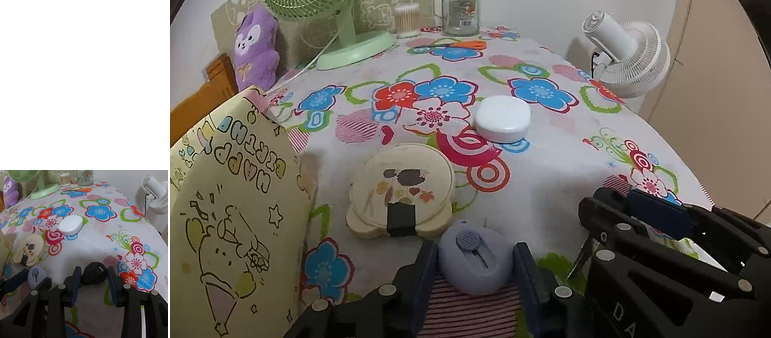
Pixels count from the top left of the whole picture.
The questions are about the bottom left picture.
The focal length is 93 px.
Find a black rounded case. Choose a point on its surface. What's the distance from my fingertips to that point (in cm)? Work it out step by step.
Where the fingertips would meet: pixel (94, 271), depth ≈ 12.9 cm
Black rounded case: pixel (94, 275), depth ≈ 11.5 cm
Ahead = object depth - fingertip depth = 11.5 - 12.9 = -1.4 cm
Right of the fingertips ≈ 0.0 cm
Down from the fingertips ≈ 0.2 cm
Straight-line distance = sqrt(ahead^2 + right^2 + down^2) = sqrt((-1.4)^2 + 0.0^2 + 0.2^2) = 1.4 cm
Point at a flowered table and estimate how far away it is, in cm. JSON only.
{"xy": [94, 246], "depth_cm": 16.4}
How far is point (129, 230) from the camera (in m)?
0.19
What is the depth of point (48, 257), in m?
0.15
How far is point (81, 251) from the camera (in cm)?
15.8
